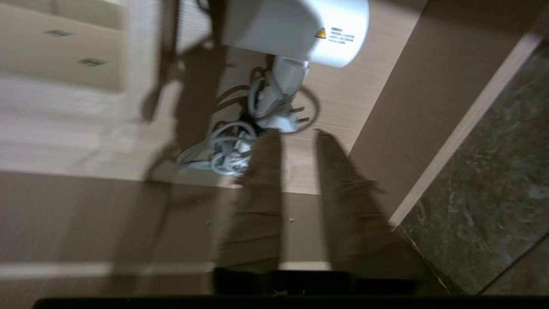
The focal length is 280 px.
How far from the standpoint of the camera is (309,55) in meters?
0.237

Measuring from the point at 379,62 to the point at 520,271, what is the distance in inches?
10.24

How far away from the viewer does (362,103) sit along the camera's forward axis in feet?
1.076

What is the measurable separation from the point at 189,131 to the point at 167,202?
0.315 feet

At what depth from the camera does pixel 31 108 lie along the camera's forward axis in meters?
0.255

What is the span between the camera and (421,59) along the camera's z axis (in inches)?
10.64

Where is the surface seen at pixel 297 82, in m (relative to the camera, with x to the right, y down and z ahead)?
(0.022, -0.069, 0.265)

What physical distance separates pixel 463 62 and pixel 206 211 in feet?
1.019

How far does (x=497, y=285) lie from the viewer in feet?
0.963

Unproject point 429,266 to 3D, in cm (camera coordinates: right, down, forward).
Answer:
(21.7, 15.6, 37.9)

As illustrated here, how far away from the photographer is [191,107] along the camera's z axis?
0.973 ft

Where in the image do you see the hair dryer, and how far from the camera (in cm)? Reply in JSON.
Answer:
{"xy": [300, 30], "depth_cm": 21.7}

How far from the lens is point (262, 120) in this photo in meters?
0.292

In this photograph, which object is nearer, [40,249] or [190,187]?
[40,249]

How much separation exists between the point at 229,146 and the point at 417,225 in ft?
0.986

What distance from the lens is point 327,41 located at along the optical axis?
0.226 meters

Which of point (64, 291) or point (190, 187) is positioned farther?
point (190, 187)
